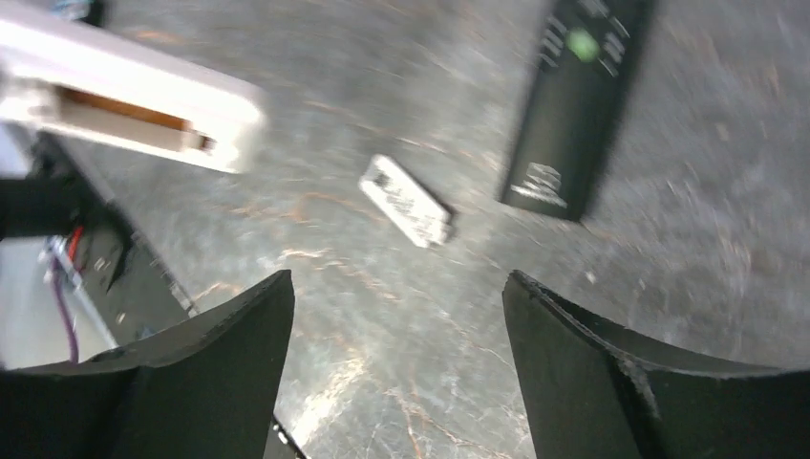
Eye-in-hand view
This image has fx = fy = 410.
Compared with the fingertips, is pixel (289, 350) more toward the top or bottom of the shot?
Bottom

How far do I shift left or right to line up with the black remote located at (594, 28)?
Right: 7.8 cm

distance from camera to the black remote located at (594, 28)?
16.3 cm

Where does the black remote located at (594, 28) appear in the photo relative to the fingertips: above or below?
Above

